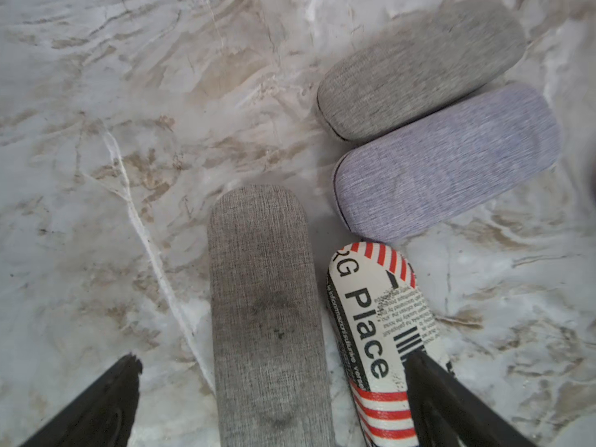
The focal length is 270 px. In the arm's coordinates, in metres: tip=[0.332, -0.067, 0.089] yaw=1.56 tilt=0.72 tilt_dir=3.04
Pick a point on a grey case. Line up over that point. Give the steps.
Grey case: at (265, 296)
Where the gripper would land: (263, 340)
Gap right in the picture ≈ 0.001 m
Gap up in the picture ≈ 0.021 m
Picture right, in the arm's axes = (cos(yaw), sin(yaw)) = (cos(1.56), sin(1.56)) = (0.011, 1.000)
Picture up, in the arm's axes = (-sin(yaw), cos(yaw)) = (-1.000, 0.011)
Move = gap right × picture right + gap up × picture up = 0.001 × (0.011, 1.000) + 0.021 × (-1.000, 0.011) = (-0.021, 0.001) m
New position = tip + move = (0.332, -0.067) + (-0.021, 0.001) = (0.311, -0.066) m
Distance to move = √((-0.021)² + 0.001²) = 0.021 m
Already lined up (within 0.02 m)? 0.021 ≥ 0.02, so no
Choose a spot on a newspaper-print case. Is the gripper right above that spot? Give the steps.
Newspaper-print case: at (375, 331)
Where the gripper would land: (263, 340)
Gap right in the picture ≈ 0.059 m
Gap up in the picture ≈ 0.005 m
Picture right, in the arm's axes = (cos(yaw), sin(yaw)) = (cos(1.56), sin(1.56)) = (0.011, 1.000)
Picture up, in the arm's axes = (-sin(yaw), cos(yaw)) = (-1.000, 0.011)
Move = gap right × picture right + gap up × picture up = 0.059 × (0.011, 1.000) + 0.005 × (-1.000, 0.011) = (-0.004, 0.059) m
New position = tip + move = (0.332, -0.067) + (-0.004, 0.059) = (0.328, -0.008) m
Distance to move = √((-0.004)² + 0.059²) = 0.059 m
Lined up (within 0.02 m)? 0.059 ≥ 0.02, so no
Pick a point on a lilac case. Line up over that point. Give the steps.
Lilac case: at (447, 161)
Where the gripper would land: (263, 340)
Gap right in the picture ≈ 0.114 m
Gap up in the picture ≈ 0.095 m
Picture right, in the arm's axes = (cos(yaw), sin(yaw)) = (cos(1.56), sin(1.56)) = (0.011, 1.000)
Picture up, in the arm's axes = (-sin(yaw), cos(yaw)) = (-1.000, 0.011)
Move = gap right × picture right + gap up × picture up = 0.114 × (0.011, 1.000) + 0.095 × (-1.000, 0.011) = (-0.094, 0.115) m
New position = tip + move = (0.332, -0.067) + (-0.094, 0.115) = (0.238, 0.048) m
Distance to move = √((-0.094)² + 0.115²) = 0.149 m
Already lined up (within 0.02 m)? 0.149 ≥ 0.02, so no
